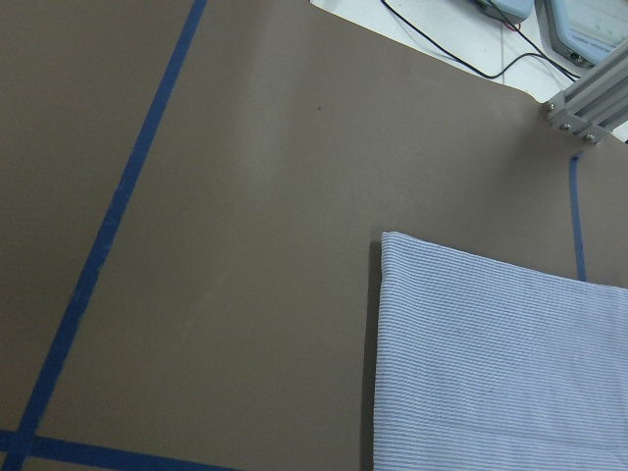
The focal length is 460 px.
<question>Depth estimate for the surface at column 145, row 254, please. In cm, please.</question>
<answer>29.3 cm</answer>
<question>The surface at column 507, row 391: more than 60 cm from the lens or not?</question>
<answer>Nope</answer>
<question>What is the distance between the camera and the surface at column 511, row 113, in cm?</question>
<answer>47.5 cm</answer>
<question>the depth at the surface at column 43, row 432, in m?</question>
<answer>0.240 m</answer>
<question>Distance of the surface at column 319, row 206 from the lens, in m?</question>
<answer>0.352 m</answer>
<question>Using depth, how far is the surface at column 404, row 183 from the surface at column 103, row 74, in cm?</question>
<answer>24.9 cm</answer>
